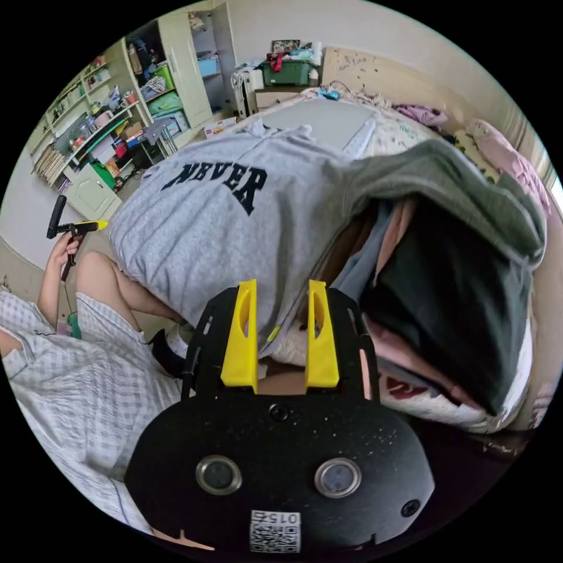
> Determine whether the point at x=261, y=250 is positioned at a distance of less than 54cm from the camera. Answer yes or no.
yes
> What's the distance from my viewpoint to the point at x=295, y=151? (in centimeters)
37.0cm.
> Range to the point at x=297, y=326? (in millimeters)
It's 238mm away.
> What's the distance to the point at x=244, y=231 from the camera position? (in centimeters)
That's 27.8cm.
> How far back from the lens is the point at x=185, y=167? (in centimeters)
Depth: 38.4cm.
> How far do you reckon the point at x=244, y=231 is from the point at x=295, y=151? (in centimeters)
My estimate is 31.1cm.
